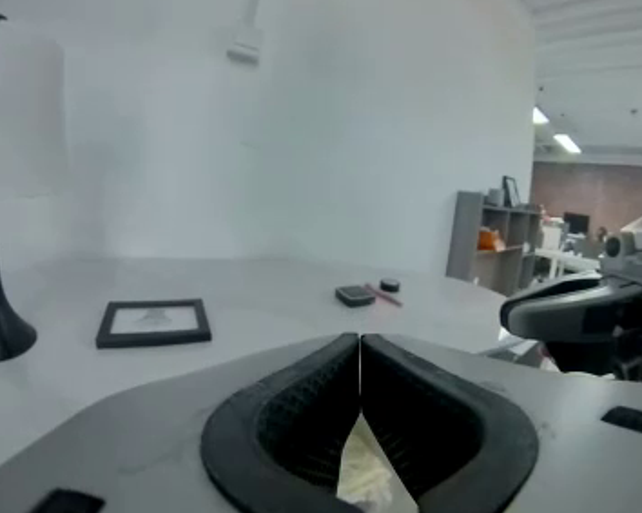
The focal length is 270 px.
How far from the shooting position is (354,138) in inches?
31.86

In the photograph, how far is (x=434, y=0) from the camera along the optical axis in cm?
78.4

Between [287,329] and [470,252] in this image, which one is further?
[470,252]

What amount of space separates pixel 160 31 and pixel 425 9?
991 millimetres

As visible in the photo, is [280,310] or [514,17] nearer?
[280,310]

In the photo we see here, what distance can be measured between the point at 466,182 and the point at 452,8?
33.37 inches

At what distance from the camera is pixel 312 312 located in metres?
0.51

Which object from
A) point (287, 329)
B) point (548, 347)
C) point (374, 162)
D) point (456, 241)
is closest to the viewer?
point (548, 347)

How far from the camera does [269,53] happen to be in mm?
610

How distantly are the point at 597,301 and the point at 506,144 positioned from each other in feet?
5.25

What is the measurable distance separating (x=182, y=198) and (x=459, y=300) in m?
0.72

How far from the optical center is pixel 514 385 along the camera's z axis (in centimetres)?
6.4

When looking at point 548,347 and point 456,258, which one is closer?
point 548,347

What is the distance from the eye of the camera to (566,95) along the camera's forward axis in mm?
2171

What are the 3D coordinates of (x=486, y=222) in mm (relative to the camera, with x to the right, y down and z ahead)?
(865, -156, 1272)

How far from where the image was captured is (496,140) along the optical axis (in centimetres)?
121.2

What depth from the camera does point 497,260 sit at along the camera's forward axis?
57.53 inches

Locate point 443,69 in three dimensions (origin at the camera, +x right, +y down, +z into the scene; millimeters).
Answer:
(510, -775, 906)

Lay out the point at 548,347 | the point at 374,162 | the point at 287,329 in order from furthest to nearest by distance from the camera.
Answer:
the point at 374,162
the point at 287,329
the point at 548,347

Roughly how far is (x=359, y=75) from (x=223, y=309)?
30.77 inches

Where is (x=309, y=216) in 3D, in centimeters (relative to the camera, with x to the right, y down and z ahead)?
(-3.6, -11.8, 81.2)

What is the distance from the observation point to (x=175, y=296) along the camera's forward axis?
1.565 feet

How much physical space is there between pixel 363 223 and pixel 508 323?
765 mm
